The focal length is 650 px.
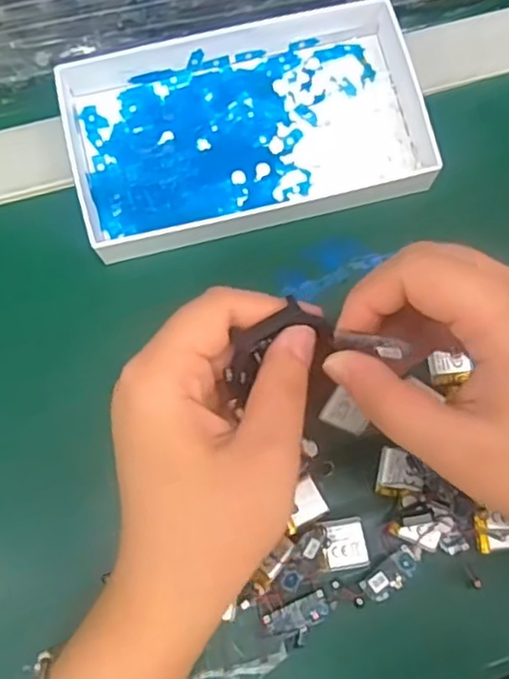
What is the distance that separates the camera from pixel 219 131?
0.343m

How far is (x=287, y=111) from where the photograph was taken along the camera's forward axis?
0.344m

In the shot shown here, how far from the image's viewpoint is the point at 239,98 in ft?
1.139

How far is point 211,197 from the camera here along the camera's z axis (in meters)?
0.336

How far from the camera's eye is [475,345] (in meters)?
0.203

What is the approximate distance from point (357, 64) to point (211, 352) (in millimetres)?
209

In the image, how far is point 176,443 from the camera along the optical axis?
0.212 m

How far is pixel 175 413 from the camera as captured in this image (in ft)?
0.706

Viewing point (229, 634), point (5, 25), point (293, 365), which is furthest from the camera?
point (5, 25)

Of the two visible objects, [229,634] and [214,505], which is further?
[229,634]

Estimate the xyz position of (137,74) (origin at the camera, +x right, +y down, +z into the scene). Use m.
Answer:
(-0.062, -0.140, 0.346)

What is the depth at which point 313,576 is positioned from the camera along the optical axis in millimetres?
293

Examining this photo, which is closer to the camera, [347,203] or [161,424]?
[161,424]

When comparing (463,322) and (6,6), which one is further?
(6,6)

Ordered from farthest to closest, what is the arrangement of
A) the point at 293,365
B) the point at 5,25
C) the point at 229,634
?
1. the point at 5,25
2. the point at 229,634
3. the point at 293,365

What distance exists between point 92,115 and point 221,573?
24.8 centimetres

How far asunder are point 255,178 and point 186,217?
41mm

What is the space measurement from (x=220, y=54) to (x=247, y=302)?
0.176m

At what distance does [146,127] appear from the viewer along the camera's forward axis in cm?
34.5

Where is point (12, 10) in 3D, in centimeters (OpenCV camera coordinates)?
(-11.7, -16.0, 32.0)

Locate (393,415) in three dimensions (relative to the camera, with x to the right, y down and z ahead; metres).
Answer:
(0.047, 0.026, 0.218)

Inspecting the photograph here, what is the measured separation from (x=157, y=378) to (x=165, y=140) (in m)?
0.172
